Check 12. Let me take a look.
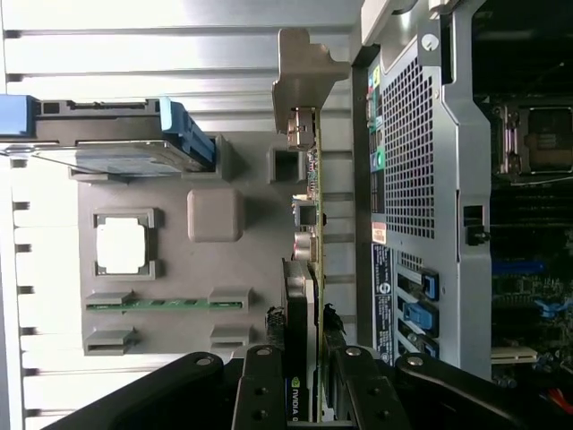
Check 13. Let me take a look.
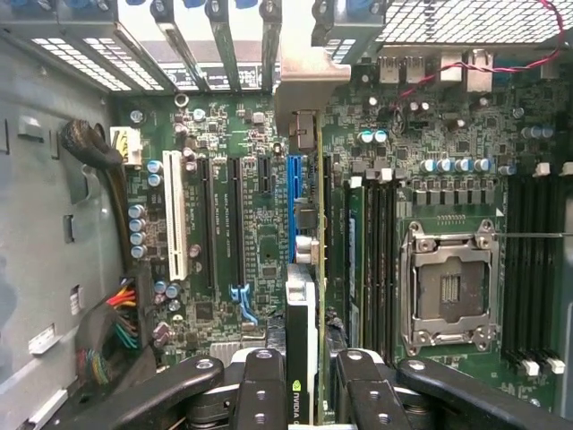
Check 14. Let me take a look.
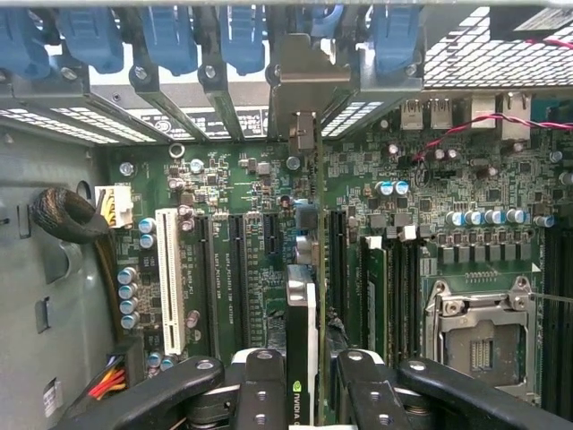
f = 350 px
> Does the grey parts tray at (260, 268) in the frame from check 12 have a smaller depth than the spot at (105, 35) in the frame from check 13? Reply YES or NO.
NO
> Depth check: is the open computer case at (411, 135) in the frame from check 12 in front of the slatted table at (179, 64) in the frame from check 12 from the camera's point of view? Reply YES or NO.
YES
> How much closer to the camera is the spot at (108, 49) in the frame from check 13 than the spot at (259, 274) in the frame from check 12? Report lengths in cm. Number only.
18
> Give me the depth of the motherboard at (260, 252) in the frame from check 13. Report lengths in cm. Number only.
25
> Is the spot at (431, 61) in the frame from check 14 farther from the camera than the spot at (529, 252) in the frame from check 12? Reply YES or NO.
NO
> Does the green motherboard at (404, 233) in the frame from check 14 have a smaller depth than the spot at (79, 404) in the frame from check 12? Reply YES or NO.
YES
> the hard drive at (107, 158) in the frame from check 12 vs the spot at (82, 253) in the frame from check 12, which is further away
spot at (82, 253) in the frame from check 12
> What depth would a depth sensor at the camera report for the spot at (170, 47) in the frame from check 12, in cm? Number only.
33
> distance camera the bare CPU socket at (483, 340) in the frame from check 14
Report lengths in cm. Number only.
23
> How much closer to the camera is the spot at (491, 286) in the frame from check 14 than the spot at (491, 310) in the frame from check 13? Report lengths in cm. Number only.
4
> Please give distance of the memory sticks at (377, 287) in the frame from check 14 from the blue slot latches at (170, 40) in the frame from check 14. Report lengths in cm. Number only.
16
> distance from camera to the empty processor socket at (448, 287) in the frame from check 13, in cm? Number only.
26
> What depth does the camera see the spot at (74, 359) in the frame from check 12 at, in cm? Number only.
34
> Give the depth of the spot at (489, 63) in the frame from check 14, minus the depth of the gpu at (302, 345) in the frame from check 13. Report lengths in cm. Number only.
2
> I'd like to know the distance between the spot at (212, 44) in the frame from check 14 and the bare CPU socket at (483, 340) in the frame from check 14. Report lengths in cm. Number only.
24
